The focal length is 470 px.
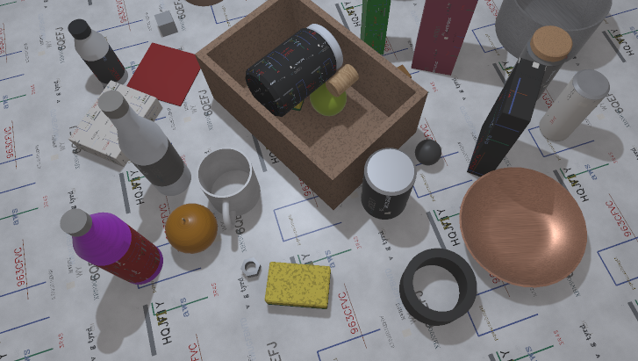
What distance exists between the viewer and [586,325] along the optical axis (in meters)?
0.668

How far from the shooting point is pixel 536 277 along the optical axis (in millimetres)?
677

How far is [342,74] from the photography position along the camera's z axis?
0.743 meters

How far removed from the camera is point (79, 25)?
754 millimetres

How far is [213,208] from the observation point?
30.04 inches

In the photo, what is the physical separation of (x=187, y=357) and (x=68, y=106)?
19.31 inches

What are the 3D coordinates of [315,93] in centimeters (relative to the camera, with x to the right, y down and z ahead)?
(-0.5, -14.2, 77.6)

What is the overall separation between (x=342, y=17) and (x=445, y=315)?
0.582 meters

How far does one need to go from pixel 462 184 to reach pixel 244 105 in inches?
14.52

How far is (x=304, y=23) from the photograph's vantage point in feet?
2.679

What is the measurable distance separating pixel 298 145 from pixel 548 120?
1.370ft

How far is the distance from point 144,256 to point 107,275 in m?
0.108

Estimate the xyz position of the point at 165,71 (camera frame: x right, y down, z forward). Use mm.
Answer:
(-278, -197, 871)

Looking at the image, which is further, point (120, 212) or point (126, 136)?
point (120, 212)

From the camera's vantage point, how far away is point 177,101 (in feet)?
2.770

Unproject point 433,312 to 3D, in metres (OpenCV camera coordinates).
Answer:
(0.156, 0.180, 0.638)

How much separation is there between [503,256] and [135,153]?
552 millimetres

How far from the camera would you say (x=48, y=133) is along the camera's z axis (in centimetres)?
83.0

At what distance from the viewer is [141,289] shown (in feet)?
2.347
